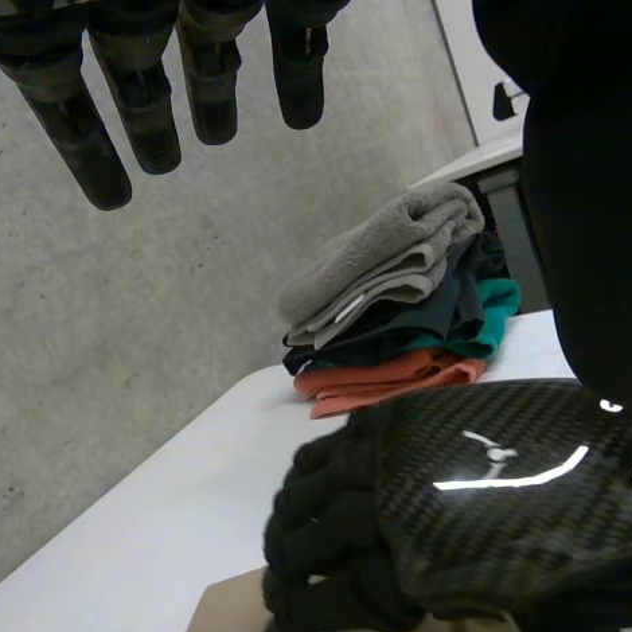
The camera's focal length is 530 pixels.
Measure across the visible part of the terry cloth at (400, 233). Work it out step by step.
Real span ≈ 24.6 cm
Edge pixels: (278, 299), (472, 196)
Span in the image = √((472 − 278)² + (299 − 196)²) = 220 px
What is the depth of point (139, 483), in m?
0.68
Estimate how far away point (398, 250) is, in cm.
52.7
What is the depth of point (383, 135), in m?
1.67
